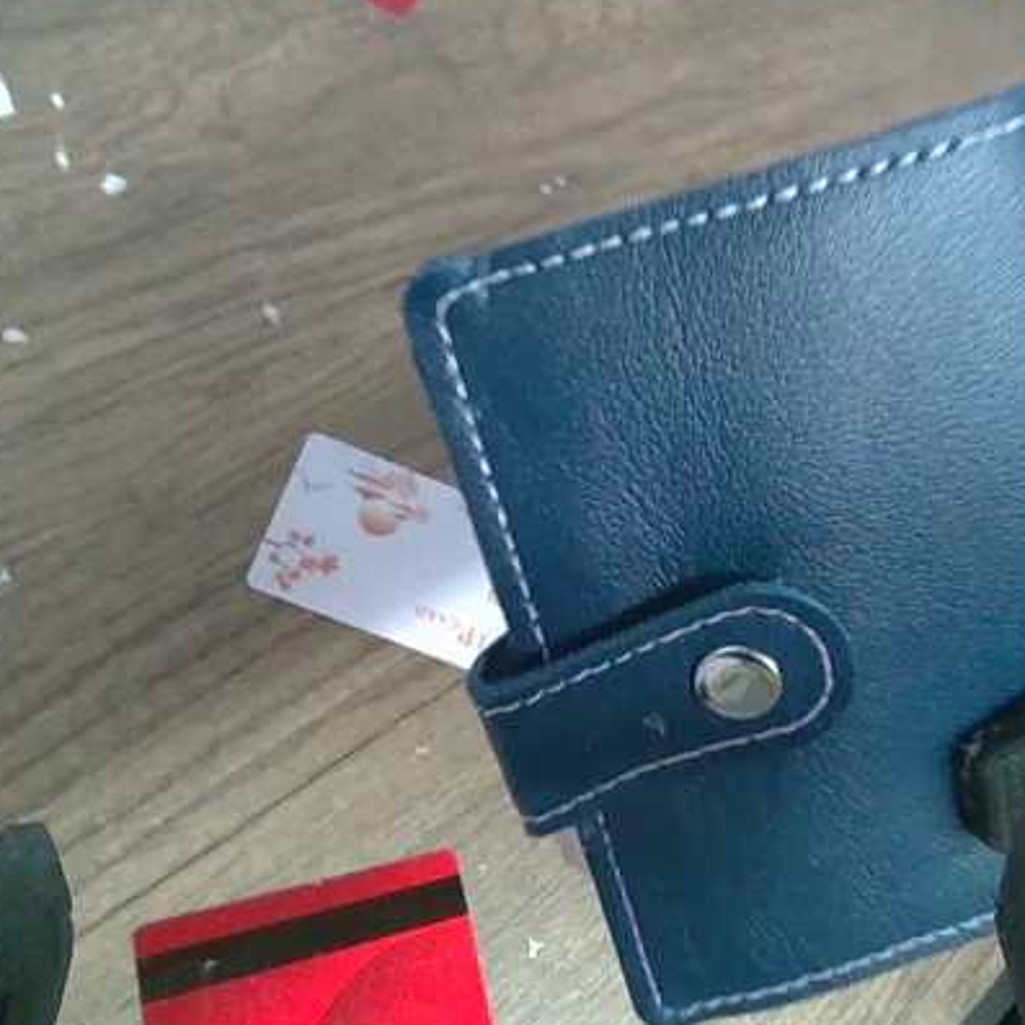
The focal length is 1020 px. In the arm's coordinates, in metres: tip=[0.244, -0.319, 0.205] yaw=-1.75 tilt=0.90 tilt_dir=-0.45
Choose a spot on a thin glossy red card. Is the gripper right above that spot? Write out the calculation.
Thin glossy red card: at (293, 1005)
Where the gripper would land: (298, 933)
Offset right in the picture ≈ 0.000 m
Offset up in the picture ≈ -0.017 m
Picture right, in the arm's axes = (cos(yaw), sin(yaw)) = (cos(-1.75), sin(-1.75)) = (-0.178, -0.984)
Picture up, in the arm's axes = (-sin(yaw), cos(yaw)) = (0.984, -0.178)
Move = offset right · picture right + offset up · picture up = 0.000 · (-0.178, -0.984) + (-0.017) · (0.984, -0.178) = (-0.017, 0.003) m
Goal = tip + move = (0.244, -0.319) + (-0.017, 0.003) = (0.227, -0.316) m
Length of the move = √((-0.017)² + 0.003²) = 0.017 m
Lined up (within 0.02 m)? 0.017 < 0.02, so yes
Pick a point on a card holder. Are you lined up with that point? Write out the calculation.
Card holder: at (786, 424)
Where the gripper would land: (298, 933)
Offset right in the picture ≈ 0.024 m
Offset up in the picture ≈ 0.046 m
Picture right, in the arm's axes = (cos(yaw), sin(yaw)) = (cos(-1.75), sin(-1.75)) = (-0.178, -0.984)
Picture up, in the arm's axes = (-sin(yaw), cos(yaw)) = (0.984, -0.178)
Move = offset right · picture right + offset up · picture up = 0.024 · (-0.178, -0.984) + 0.046 · (0.984, -0.178) = (0.041, -0.032) m
Goal = tip + move = (0.244, -0.319) + (0.041, -0.032) = (0.285, -0.351) m
Length of the move = √(0.041² + (-0.032)²) = 0.052 m
Lined up (within 0.02 m)? 0.052 ≥ 0.02, so no
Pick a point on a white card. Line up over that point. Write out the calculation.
White card: at (373, 548)
Where the gripper would land: (298, 933)
Offset right in the picture ≈ 0.013 m
Offset up in the picture ≈ 0.108 m
Picture right, in the arm's axes = (cos(yaw), sin(yaw)) = (cos(-1.75), sin(-1.75)) = (-0.178, -0.984)
Picture up, in the arm's axes = (-sin(yaw), cos(yaw)) = (0.984, -0.178)
Move = offset right · picture right + offset up · picture up = 0.013 · (-0.178, -0.984) + 0.108 · (0.984, -0.178) = (0.104, -0.032) m
Goal = tip + move = (0.244, -0.319) + (0.104, -0.032) = (0.348, -0.351) m
Length of the move = √(0.104² + (-0.032)²) = 0.109 m
Lined up to begin with (within 0.02 m)? 0.109 ≥ 0.02, so no
